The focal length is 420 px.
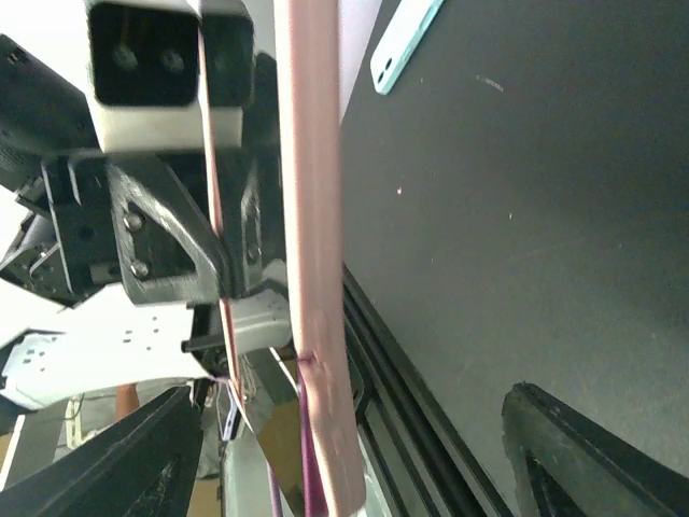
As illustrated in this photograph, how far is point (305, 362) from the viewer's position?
92 millimetres

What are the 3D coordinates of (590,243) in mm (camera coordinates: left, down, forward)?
(-129, -8, 215)

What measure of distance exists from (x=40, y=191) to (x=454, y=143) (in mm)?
293

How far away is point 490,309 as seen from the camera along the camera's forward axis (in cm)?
27.2

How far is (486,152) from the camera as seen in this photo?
30.6cm

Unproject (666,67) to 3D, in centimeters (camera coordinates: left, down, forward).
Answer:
(-15.4, -9.1, 19.7)

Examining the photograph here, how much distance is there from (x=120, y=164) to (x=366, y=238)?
0.321 meters

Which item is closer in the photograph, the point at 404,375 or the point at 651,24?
the point at 651,24

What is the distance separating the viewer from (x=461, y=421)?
0.905ft

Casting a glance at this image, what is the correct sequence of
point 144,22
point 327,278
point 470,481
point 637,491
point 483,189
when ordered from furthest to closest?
1. point 483,189
2. point 470,481
3. point 144,22
4. point 327,278
5. point 637,491

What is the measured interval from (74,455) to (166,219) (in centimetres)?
10.4

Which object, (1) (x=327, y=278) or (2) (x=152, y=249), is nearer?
(1) (x=327, y=278)

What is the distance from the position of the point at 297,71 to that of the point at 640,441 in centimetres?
20.2

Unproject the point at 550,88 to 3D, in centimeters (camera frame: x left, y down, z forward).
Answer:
(-13.2, -10.7, 26.1)

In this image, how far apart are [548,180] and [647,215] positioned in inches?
2.58

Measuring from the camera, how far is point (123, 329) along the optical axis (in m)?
0.408

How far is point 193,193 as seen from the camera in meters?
0.190

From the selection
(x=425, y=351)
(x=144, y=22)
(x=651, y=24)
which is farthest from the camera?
(x=425, y=351)

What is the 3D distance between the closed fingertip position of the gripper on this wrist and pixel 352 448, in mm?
11

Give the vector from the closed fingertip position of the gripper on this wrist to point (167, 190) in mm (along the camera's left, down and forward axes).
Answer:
(68, -60, 64)

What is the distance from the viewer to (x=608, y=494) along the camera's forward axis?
0.190ft

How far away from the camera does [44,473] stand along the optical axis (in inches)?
2.28

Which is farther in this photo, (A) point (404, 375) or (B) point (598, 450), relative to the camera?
(A) point (404, 375)

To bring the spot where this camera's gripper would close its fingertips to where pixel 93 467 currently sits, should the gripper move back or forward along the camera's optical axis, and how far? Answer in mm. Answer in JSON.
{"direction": "back", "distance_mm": 37}

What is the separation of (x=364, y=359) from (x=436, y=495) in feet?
0.481

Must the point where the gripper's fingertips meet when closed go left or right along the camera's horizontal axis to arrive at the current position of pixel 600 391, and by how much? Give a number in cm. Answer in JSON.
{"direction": "right", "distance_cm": 12.0}

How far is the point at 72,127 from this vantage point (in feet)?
0.724
